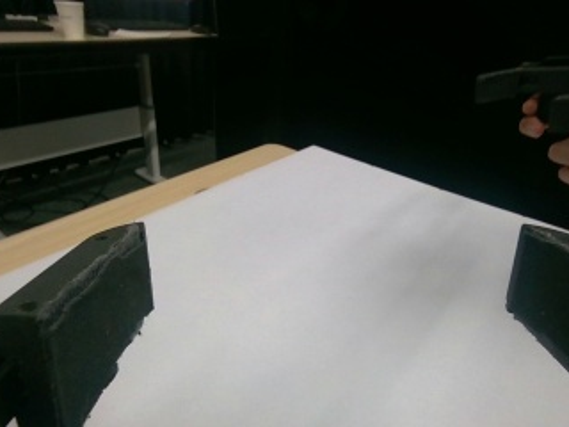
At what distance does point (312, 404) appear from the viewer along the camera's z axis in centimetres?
28.6

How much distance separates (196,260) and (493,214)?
0.44 meters

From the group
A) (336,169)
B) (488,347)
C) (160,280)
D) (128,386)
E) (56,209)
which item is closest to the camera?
(128,386)

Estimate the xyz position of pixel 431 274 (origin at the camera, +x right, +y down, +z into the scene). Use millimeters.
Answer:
(167, 70, 433)

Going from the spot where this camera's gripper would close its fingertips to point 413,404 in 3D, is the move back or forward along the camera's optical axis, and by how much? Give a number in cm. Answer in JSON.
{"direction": "forward", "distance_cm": 17.9}

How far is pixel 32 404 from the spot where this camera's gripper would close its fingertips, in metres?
0.08

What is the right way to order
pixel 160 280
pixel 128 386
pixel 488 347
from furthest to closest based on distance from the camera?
pixel 160 280 → pixel 488 347 → pixel 128 386

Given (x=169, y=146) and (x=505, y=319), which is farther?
(x=169, y=146)

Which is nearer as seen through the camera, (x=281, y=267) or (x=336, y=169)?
(x=281, y=267)

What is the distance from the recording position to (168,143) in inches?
100.77

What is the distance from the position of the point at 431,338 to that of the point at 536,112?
0.23 metres

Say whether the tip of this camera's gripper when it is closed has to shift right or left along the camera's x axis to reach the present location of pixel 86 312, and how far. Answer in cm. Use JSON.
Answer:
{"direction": "left", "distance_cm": 4.8}

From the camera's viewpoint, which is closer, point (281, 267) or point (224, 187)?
point (281, 267)

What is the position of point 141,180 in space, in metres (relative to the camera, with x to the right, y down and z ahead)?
(-0.768, -0.177, 2.097)

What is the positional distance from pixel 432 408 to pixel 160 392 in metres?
0.20

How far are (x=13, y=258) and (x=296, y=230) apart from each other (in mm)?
318

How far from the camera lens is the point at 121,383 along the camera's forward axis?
28.8 cm

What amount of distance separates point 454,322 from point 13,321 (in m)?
0.39

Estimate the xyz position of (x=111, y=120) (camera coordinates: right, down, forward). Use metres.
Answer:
(-0.813, -0.439, 1.832)

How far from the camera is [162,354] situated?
12.35 inches

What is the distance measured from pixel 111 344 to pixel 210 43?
159.6cm

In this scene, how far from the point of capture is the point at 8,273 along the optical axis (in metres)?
0.38

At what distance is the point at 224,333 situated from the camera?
33.8cm

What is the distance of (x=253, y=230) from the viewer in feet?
1.58

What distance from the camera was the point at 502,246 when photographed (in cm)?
49.8

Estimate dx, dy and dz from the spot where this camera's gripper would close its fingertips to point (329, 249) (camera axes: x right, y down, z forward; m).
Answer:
(0.042, 0.036, 0.347)

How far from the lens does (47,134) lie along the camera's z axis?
5.394 feet
